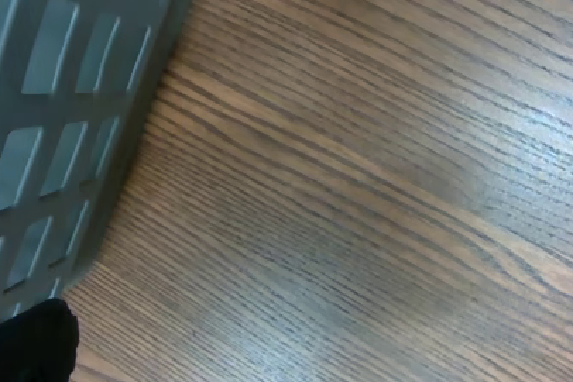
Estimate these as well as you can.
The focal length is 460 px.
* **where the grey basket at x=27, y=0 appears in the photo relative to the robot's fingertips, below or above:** above
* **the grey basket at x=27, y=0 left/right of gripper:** left
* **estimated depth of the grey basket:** 122 mm
